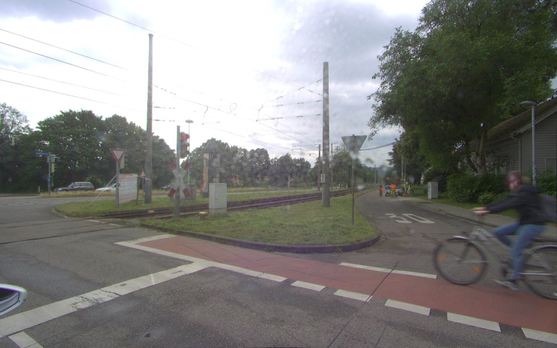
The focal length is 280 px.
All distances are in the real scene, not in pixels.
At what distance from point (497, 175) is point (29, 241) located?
89.3ft

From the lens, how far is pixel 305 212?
46.1ft

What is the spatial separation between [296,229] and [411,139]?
35.6 m

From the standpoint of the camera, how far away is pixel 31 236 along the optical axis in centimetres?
794

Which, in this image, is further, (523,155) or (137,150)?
(137,150)

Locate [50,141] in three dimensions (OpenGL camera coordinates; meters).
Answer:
(-41.89, 6.73, -52.35)

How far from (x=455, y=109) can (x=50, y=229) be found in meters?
23.1

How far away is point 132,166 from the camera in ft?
178

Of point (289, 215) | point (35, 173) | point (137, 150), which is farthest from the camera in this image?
point (137, 150)

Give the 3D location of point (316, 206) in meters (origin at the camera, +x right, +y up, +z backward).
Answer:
(2.42, -1.68, -18.32)

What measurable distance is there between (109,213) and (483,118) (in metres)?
22.6

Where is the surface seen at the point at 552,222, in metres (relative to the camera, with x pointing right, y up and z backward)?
(3.57, -0.55, -3.71)

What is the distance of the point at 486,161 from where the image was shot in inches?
795

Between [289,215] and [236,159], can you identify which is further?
[236,159]

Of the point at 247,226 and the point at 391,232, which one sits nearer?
the point at 247,226

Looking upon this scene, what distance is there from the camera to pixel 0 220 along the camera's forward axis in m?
11.1

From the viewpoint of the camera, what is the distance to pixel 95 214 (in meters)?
13.8

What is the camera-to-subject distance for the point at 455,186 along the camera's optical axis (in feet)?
70.8

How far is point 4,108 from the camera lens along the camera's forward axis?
171 ft

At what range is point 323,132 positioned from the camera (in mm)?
18062

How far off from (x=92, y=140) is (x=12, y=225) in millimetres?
45000

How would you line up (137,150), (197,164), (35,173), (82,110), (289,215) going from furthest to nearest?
(197,164) → (137,150) → (82,110) → (35,173) → (289,215)

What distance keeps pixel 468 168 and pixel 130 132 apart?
54.7m
